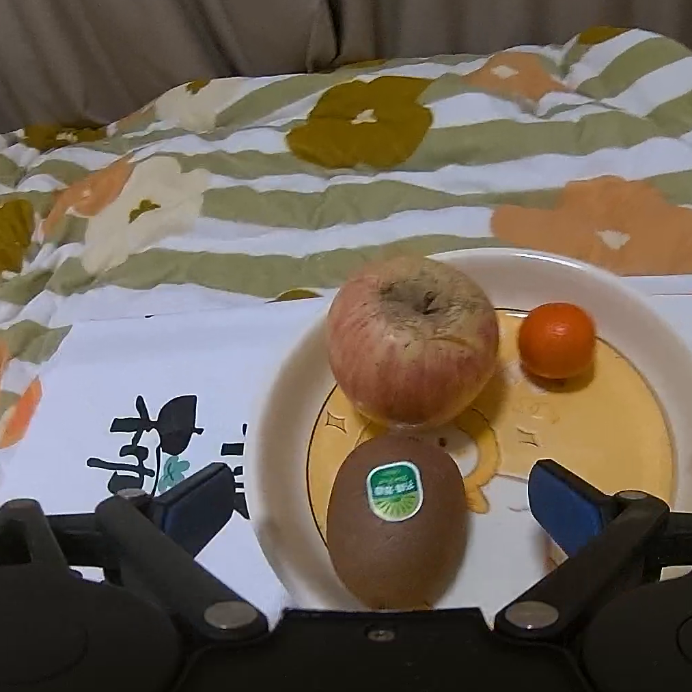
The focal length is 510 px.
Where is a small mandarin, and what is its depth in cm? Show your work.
Position in the image: (557, 339)
Edges: (557, 302), (557, 384)
Size in the image = 384 - 302 = 82 px
Physical size: about 3.6 cm
Depth = focal length * physical size / size in the image = 510 * 3.6 / 82 = 22.4 cm
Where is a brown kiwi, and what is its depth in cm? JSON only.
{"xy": [395, 527], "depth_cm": 15.7}
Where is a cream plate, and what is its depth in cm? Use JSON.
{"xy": [658, 357], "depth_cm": 20.8}
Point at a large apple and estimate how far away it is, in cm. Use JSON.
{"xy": [412, 341], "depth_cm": 17.9}
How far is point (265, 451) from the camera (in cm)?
19.8
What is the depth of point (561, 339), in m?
0.209
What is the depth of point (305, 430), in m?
0.224
